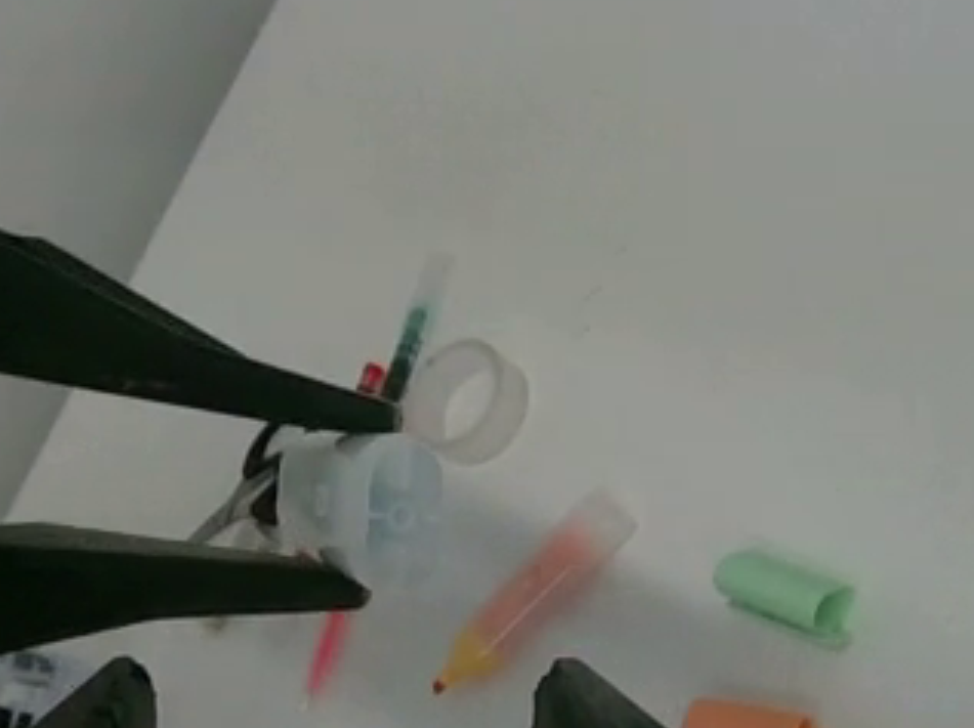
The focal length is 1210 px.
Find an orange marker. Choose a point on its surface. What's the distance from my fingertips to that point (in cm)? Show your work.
Where the fingertips would meet: pixel (342, 690), depth ~ 14.9 cm
Orange marker: pixel (573, 554), depth ~ 45.4 cm
Ahead = object depth - fingertip depth = 45.4 - 14.9 = 30.5 cm
Right of the fingertips ~ 8.2 cm
Down from the fingertips ~ -0.3 cm
Distance = sqrt(ahead**2 + right**2 + down**2) = sqrt(30.5**2 + 8.2**2 + (-0.3)**2) = 31.6 cm
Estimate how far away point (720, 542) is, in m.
0.42
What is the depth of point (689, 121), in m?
0.49
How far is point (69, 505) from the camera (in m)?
0.71
